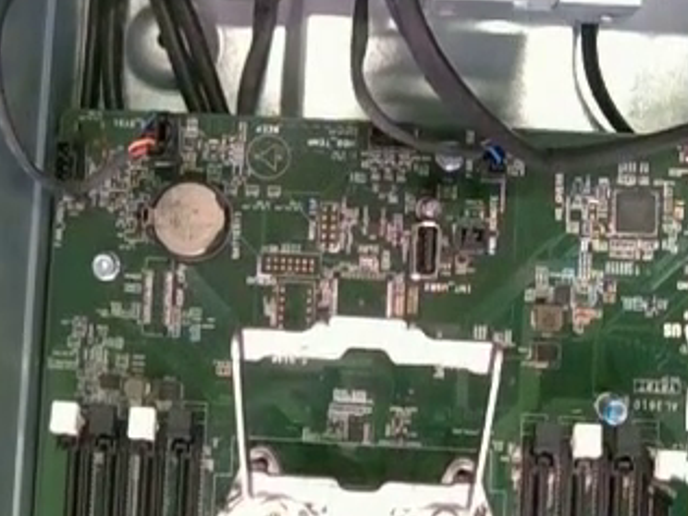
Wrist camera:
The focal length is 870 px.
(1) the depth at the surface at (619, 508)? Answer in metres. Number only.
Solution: 0.232
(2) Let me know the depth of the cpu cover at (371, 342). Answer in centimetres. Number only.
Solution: 23.6
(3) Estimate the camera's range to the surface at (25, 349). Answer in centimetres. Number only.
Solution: 23.4
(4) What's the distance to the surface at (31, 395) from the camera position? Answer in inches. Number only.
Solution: 9.3
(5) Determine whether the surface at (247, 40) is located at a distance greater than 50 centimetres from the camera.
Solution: no
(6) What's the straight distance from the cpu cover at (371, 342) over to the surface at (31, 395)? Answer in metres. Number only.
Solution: 0.094
